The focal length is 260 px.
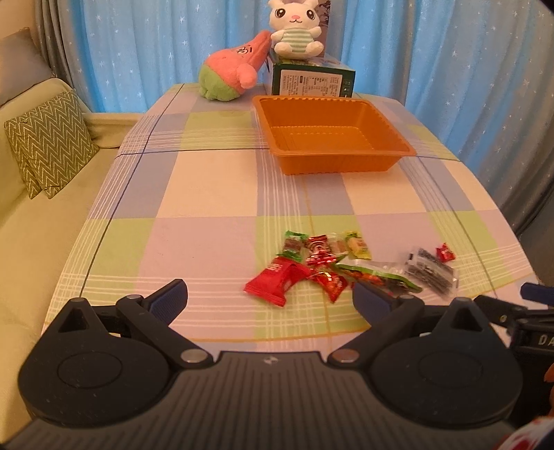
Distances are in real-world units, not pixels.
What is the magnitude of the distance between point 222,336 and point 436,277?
0.270 meters

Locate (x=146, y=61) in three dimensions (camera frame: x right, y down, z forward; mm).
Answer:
(-560, -714, 913)

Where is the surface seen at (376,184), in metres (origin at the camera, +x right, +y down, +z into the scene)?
(0.189, -0.063, 0.434)

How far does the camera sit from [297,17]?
0.471 m

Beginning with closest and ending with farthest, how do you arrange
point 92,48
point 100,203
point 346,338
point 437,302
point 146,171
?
point 346,338 → point 437,302 → point 100,203 → point 146,171 → point 92,48

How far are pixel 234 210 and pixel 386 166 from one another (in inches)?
11.51

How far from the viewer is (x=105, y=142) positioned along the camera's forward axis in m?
1.055

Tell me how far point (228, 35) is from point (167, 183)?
757 millimetres

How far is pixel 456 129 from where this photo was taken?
0.835 meters

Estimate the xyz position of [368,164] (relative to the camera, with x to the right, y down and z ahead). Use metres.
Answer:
(0.174, -0.098, 0.430)

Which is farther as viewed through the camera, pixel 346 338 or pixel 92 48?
pixel 92 48

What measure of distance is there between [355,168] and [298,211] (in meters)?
0.152

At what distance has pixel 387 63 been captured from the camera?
2.455 ft

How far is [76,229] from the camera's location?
2.334 feet

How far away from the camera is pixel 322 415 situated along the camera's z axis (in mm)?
40

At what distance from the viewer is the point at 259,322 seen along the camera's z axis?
260 mm

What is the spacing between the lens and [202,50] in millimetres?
822

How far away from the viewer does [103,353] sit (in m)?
0.052

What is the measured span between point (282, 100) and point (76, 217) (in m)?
0.813

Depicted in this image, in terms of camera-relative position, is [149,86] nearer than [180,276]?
No

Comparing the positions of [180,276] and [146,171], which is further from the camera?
[146,171]

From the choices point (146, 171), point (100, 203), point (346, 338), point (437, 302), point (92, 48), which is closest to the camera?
point (346, 338)

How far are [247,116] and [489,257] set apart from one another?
589mm
